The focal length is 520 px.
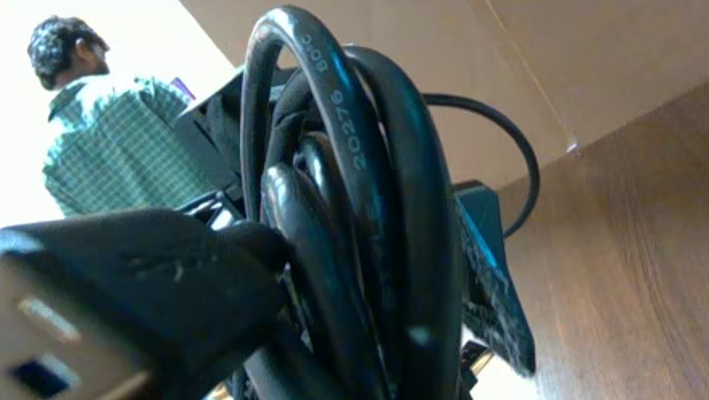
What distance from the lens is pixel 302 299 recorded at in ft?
0.29

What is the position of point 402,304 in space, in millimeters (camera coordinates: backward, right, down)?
(-84, 8, 16)

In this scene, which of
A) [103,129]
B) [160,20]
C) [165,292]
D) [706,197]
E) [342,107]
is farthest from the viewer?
[160,20]

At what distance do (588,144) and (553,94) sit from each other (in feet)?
0.37

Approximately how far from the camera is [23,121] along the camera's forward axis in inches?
109.39

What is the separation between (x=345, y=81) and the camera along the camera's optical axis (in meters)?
0.10

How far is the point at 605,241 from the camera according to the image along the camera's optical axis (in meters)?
0.68

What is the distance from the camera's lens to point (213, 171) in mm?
311

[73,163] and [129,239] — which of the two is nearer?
[129,239]

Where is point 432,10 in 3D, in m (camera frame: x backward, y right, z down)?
(-0.798, 0.122, -0.295)

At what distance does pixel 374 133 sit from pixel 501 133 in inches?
33.39

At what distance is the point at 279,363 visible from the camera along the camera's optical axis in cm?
7.9

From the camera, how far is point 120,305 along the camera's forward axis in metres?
0.07

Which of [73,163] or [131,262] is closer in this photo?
[131,262]

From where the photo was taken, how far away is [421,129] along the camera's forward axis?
91mm

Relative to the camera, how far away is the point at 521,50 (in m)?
0.81

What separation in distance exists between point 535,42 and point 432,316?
2.667 feet

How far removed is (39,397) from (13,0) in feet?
10.11

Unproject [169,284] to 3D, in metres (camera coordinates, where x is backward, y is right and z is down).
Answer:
(-0.072, -0.025, 0.011)

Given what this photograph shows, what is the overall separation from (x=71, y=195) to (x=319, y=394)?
4.927 ft

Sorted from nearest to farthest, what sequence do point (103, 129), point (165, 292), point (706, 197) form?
point (165, 292) → point (706, 197) → point (103, 129)
